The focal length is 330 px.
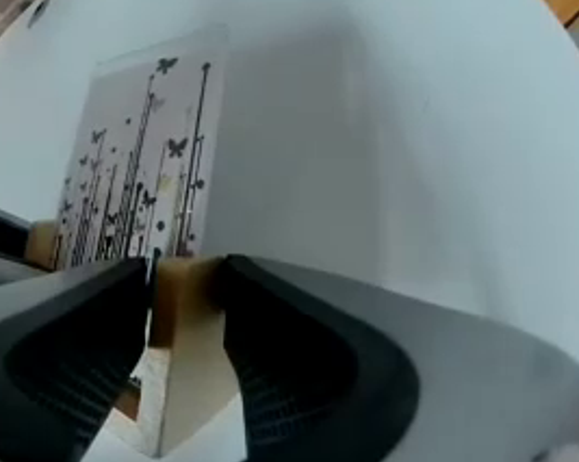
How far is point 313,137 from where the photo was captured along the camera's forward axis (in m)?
0.138

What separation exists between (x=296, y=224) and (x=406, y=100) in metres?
0.066

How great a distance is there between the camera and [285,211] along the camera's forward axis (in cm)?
14.1

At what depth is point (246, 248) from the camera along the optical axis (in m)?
0.146

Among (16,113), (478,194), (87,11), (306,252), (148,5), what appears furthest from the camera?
(16,113)

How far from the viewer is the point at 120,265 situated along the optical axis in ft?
0.337

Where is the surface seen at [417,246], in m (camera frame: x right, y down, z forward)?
(0.045, 0.007, 0.122)

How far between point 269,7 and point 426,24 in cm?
8.5

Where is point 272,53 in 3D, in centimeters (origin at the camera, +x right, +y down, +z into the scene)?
(-0.5, -8.8, 15.0)

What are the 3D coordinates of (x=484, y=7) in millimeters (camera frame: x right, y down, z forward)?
(88, -82, 113)

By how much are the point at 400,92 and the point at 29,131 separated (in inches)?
12.98

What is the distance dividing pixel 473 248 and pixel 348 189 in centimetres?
4.9

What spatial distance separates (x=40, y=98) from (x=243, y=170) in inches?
10.75

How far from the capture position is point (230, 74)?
15.8 centimetres

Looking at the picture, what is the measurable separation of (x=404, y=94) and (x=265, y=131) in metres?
0.062

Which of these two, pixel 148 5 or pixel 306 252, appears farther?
pixel 148 5

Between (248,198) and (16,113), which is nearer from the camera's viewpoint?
(248,198)

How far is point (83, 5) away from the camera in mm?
252

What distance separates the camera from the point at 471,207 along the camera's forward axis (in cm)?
11.6

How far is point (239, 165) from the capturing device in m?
0.151

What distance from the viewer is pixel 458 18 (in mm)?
117

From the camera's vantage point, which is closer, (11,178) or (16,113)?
(11,178)

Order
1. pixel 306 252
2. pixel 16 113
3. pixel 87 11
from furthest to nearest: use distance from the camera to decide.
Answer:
pixel 16 113, pixel 87 11, pixel 306 252
